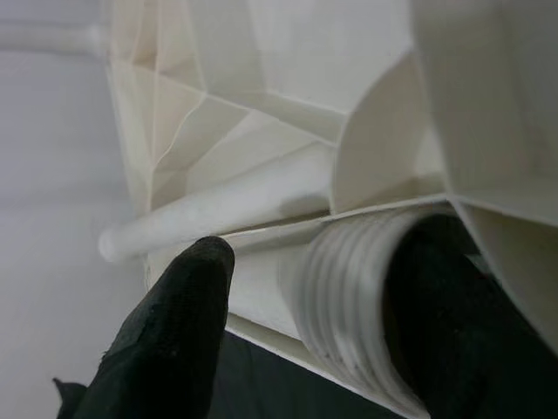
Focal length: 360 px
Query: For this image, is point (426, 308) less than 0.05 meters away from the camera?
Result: no
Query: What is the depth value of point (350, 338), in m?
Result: 0.077
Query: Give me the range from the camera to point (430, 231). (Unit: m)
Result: 0.072
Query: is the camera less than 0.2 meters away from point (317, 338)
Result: yes
